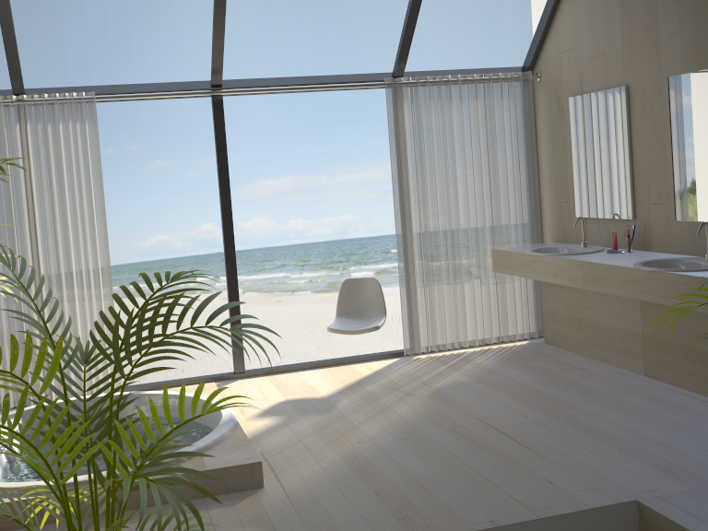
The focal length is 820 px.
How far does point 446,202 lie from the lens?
6.22 m

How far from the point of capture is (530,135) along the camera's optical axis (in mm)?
6363

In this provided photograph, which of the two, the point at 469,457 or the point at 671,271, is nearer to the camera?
the point at 469,457

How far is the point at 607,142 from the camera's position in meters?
5.56

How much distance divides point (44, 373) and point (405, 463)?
109 inches

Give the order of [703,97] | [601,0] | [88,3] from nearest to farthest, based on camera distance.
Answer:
[703,97] < [601,0] < [88,3]

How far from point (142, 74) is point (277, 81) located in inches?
409

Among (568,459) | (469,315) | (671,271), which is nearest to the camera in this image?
(568,459)

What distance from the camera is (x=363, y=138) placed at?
16240mm

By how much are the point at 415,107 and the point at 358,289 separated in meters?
1.44

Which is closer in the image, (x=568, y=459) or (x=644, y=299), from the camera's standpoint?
(x=568, y=459)

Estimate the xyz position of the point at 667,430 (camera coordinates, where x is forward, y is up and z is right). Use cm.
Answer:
(424, -83, 158)

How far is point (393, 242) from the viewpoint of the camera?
16491 millimetres

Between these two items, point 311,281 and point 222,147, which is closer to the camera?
point 222,147

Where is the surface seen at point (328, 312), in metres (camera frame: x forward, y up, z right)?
(16.54, -0.94, -0.52)

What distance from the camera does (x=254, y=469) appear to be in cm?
378

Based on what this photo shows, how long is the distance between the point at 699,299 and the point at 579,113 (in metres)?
2.10

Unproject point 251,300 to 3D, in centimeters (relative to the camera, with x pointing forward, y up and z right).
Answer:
(1629, -69, -206)

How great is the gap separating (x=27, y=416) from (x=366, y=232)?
39.1ft

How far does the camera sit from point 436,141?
6.14 m

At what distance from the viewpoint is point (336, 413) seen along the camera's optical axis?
16.1 ft

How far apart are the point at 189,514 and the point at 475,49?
1399 cm

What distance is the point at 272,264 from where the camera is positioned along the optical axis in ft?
53.5
